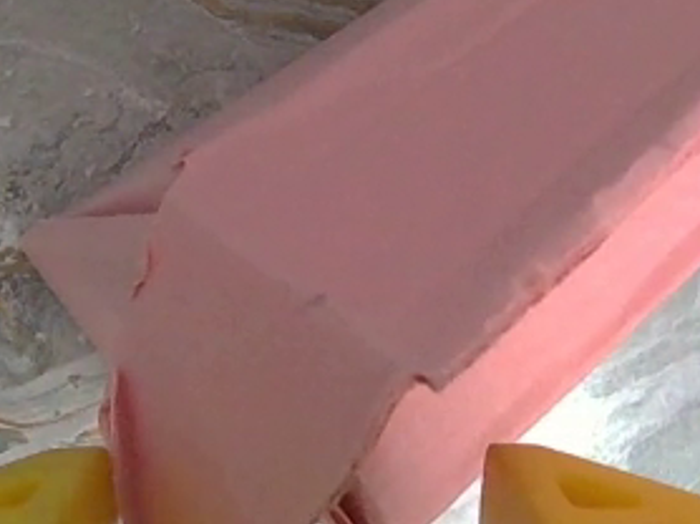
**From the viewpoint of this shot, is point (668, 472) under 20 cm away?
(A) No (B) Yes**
A

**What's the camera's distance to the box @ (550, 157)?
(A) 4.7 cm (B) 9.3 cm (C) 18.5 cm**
B

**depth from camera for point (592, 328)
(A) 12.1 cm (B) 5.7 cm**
A

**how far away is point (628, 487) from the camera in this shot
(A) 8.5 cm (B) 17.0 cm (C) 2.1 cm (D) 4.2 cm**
A

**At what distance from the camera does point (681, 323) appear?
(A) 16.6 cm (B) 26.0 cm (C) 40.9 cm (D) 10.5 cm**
B

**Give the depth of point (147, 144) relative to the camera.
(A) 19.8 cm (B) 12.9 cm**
A

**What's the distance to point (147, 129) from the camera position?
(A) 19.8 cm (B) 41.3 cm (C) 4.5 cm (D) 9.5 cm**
A

